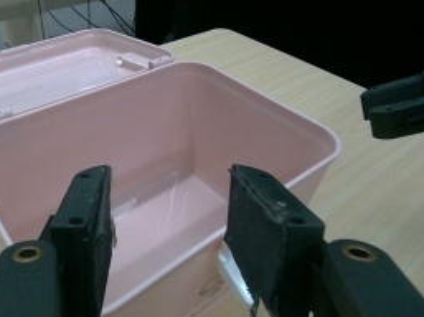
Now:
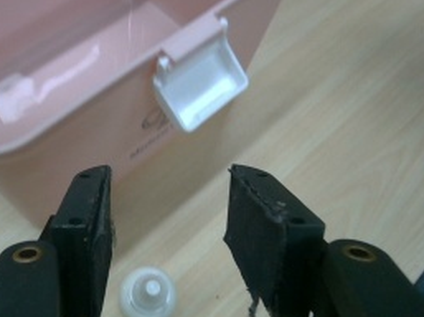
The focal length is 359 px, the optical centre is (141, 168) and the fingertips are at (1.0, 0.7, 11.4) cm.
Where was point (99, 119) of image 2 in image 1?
[169, 288]
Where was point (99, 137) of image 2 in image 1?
[164, 303]
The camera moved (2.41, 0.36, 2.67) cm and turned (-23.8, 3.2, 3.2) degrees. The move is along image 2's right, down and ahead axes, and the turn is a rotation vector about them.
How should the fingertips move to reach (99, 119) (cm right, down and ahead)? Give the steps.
In image 1: (169, 288)
Lens distortion: small
Corrected for the turn = (169, 288) rotated by (23.8, -3.2, -3.2) degrees = (150, 133)
Disparity in x = 150 - 99 = 51 px
Pixels from centre = 150 - 141 = 9 px
Depth = (focal length * move right - pixels from centre * move ahead) / disparity = (359 * 2.41 - 9 * 2.67) / 51 = (865.19 - 24.03) / 51 = 841.16 / 51 = 16.5 cm
Right of the camera = (x - centre x) * depth / focal length = (99 - 141) * 16.5 / 359 = -1.9 cm
Down from the camera = (y - centre y) * depth / focal length = (119 - 168) * 16.5 / 359 = -2.3 cm
Offset = (right, down, depth) - fingertips = (-1.9, -2.3, 16.5) - (1.0, 0.7, 11.4) = (-2.9, -3.0, 5.1) cm
Between the fingers? no
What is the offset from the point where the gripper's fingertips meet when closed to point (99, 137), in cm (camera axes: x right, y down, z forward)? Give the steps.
In image 1: (164, 303)
Lens distortion: small
Corrected for the turn = (164, 303) rotated by (23.8, -3.2, -3.2) degrees = (146, 147)
Disparity in x = 146 - 99 = 47 px
Pixels from centre = 146 - 141 = 5 px
Depth = (focal length * move right - pixels from centre * move ahead) / disparity = (359 * 2.41 - 5 * 2.67) / 47 = (865.19 - 13.35) / 47 = 851.84 / 47 = 18.1 cm
Right of the camera = (x - centre x) * depth / focal length = (99 - 141) * 18.1 / 359 = -2.1 cm
Down from the camera = (y - centre y) * depth / focal length = (137 - 168) * 18.1 / 359 = -1.6 cm
Offset = (right, down, depth) - fingertips = (-2.1, -1.6, 18.1) - (1.0, 0.7, 11.4) = (-3.1, -2.3, 6.7) cm
Between the fingers? no
